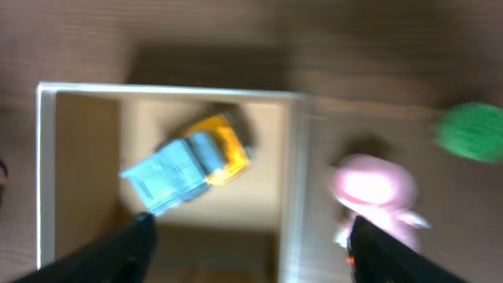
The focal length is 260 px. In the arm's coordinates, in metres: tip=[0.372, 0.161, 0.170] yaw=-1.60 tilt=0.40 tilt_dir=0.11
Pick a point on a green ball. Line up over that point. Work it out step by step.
Green ball: pixel (470, 125)
Going straight down, the gripper lands at: (260, 167)
Error right in the image ≈ 0.196 m
Error up in the image ≈ 0.046 m
Image right, in the arm's axes = (cos(yaw), sin(yaw)) = (cos(-1.60), sin(-1.60)) = (-0.029, -1.000)
Image up, in the arm's axes = (-sin(yaw), cos(yaw)) = (1.000, -0.029)
Move = error right · image right + error up · image up = 0.196 · (-0.029, -1.000) + 0.046 · (1.000, -0.029) = (0.040, -0.197) m
Target = tip + move = (0.372, 0.161) + (0.040, -0.197) = (0.412, -0.036) m
Distance to move = √(0.040² + (-0.197)²) = 0.201 m
Lined up to begin with (within 0.02 m)? 0.201 ≥ 0.02, so no
